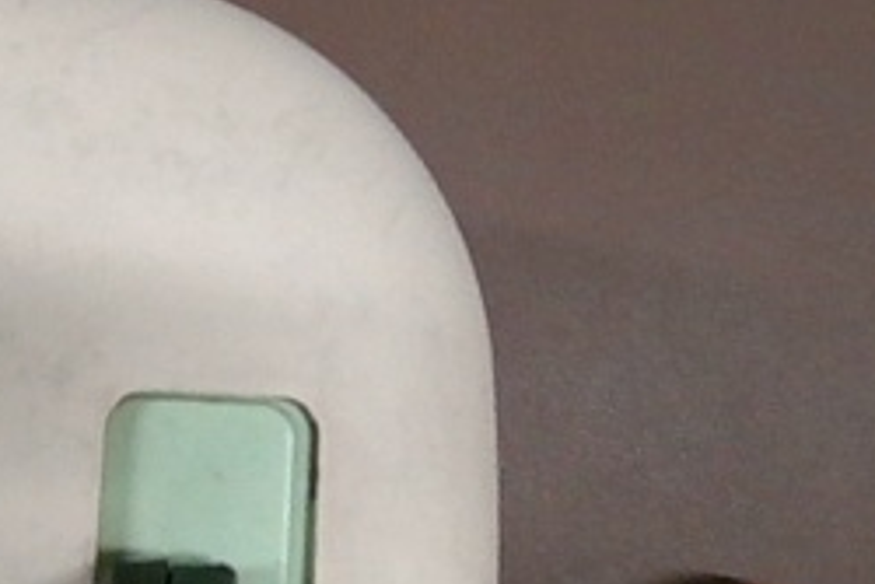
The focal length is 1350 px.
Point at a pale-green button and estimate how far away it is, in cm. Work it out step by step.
Pixel: (204, 477)
Endpoints: (99, 540), (309, 546)
Apparent size = sqrt((309 - 99)**2 + (546 - 540)**2) = 210 px
Physical size ~ 2.5 cm
Depth = focal length * physical size / apparent size = 1350 * 2.5 / 210 = 16.1 cm
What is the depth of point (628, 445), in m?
0.352
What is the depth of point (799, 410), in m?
0.356
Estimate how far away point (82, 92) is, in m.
0.171
